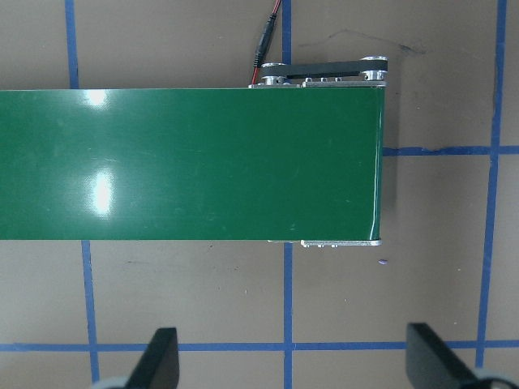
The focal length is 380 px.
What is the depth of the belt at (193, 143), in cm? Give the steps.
Real size ≈ 14.9 cm
Edges: (193, 89), (193, 239)
Size in pixels = 239 - 89 = 150 px
Depth = focal length * real size / size in pixels = 380 * 14.9 / 150 = 37.7 cm
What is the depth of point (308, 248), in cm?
45.0
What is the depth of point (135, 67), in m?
0.422
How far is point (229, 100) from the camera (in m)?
0.363
